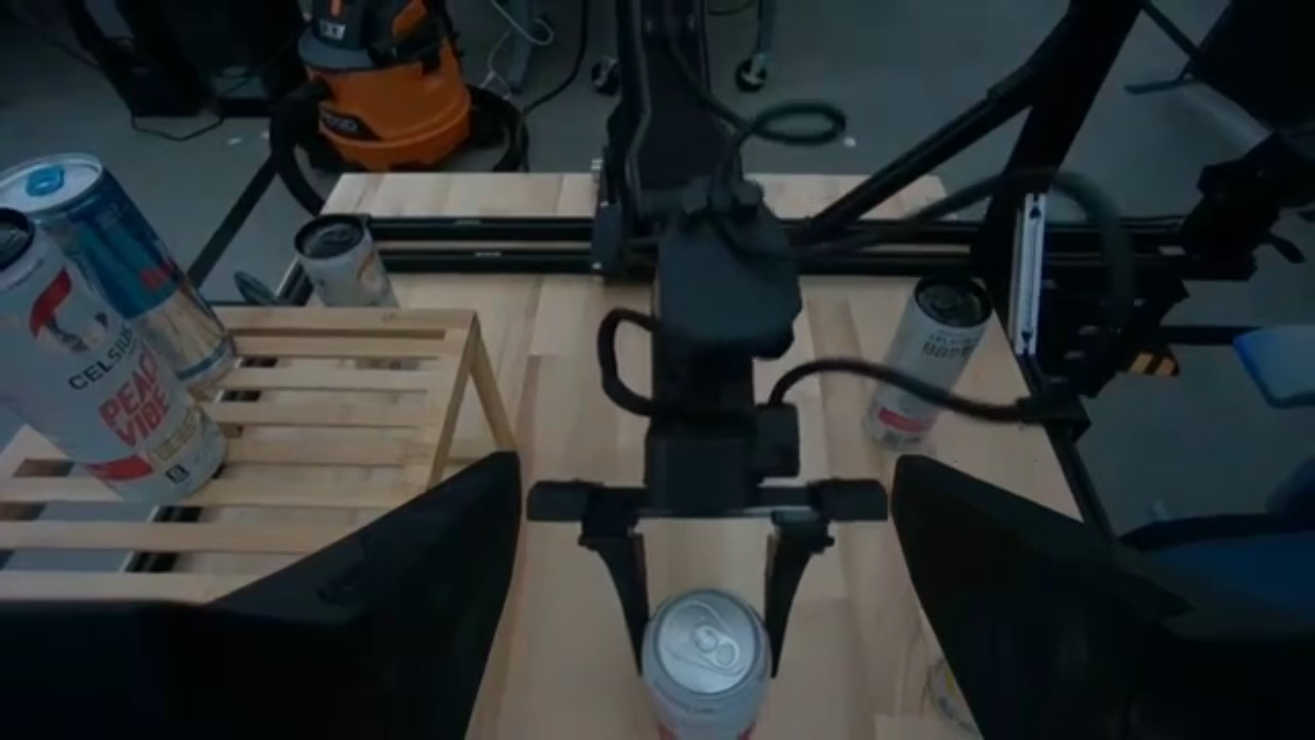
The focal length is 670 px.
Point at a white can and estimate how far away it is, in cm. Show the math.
Position in the image: (705, 658)
Edges: (642, 664), (769, 664)
Size in pixels = 769 - 642 = 127 px
Physical size ~ 6.1 cm
Depth = focal length * physical size / size in pixels = 670 * 6.1 / 127 = 32.2 cm
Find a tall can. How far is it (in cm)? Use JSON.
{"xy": [93, 391], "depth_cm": 29.2}
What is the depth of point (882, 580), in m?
0.51
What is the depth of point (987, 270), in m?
0.71
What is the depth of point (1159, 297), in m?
0.73
